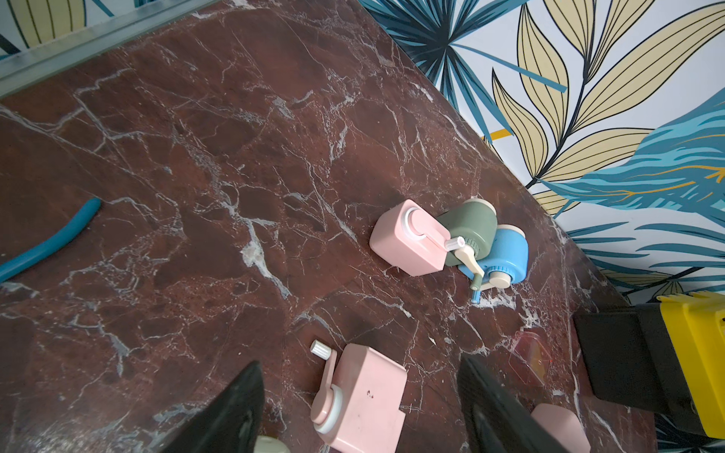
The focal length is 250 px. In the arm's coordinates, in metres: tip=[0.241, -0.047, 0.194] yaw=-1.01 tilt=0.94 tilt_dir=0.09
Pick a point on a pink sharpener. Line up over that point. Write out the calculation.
Pink sharpener: at (365, 395)
Spot straight below the gripper: (261, 338)
Offset right in the image ~ 0.079 m
Offset up in the image ~ -0.043 m
Image right, in the arm's axes = (cos(yaw), sin(yaw)) = (cos(-1.01), sin(-1.01)) = (0.532, -0.847)
Image up, in the arm's axes = (-sin(yaw), cos(yaw)) = (0.847, 0.532)
Move = offset right * image right + offset up * image up = 0.079 * (0.532, -0.847) + (-0.043) * (0.847, 0.532) = (0.006, -0.090) m
Goal = tip + move = (0.241, -0.047) + (0.006, -0.090) = (0.247, -0.137) m
Distance to move = sqrt(0.006**2 + (-0.090)**2) = 0.090 m
Lined up to begin with (within 0.02 m)? 0.090 >= 0.02, so no
